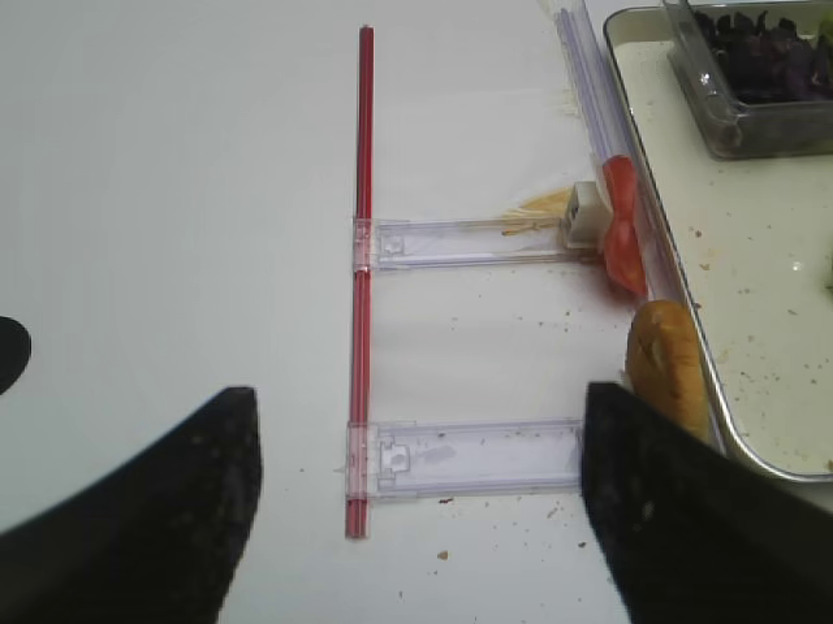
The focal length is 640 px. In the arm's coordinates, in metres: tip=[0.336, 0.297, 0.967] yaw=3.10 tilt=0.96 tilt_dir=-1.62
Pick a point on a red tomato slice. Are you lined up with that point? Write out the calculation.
Red tomato slice: pixel (622, 259)
Where the gripper would land, going straight down: (413, 595)
Gap right in the picture ≈ 0.117 m
Gap up in the picture ≈ 0.165 m
Picture right, in the arm's axes = (cos(yaw), sin(yaw)) = (cos(3.10), sin(3.10)) = (-0.999, 0.042)
Picture up, in the arm's axes = (-sin(yaw), cos(yaw)) = (-0.042, -0.999)
Move = gap right × picture right + gap up × picture up = 0.117 × (-0.999, 0.042) + 0.165 × (-0.042, -0.999) = (-0.124, -0.160) m
Target = tip + move = (0.336, 0.297) + (-0.124, -0.160) = (0.212, 0.137) m
Length of the move = √((-0.124)² + (-0.160)²) = 0.202 m
Lined up (within 0.02 m)? 0.202 ≥ 0.02, so no
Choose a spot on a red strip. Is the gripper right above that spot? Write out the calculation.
Red strip: pixel (359, 384)
Where the gripper would land, going straight down: (413, 595)
Gap right in the picture ≈ -0.030 m
Gap up in the picture ≈ 0.107 m
Picture right, in the arm's axes = (cos(yaw), sin(yaw)) = (cos(3.10), sin(3.10)) = (-0.999, 0.042)
Picture up, in the arm's axes = (-sin(yaw), cos(yaw)) = (-0.042, -0.999)
Move = gap right × picture right + gap up × picture up = -0.030 × (-0.999, 0.042) + 0.107 × (-0.042, -0.999) = (0.025, -0.108) m
Target = tip + move = (0.336, 0.297) + (0.025, -0.108) = (0.361, 0.189) m
Length of the move = √(0.025² + (-0.108)²) = 0.111 m
Lined up (within 0.02 m)? 0.111 ≥ 0.02, so no
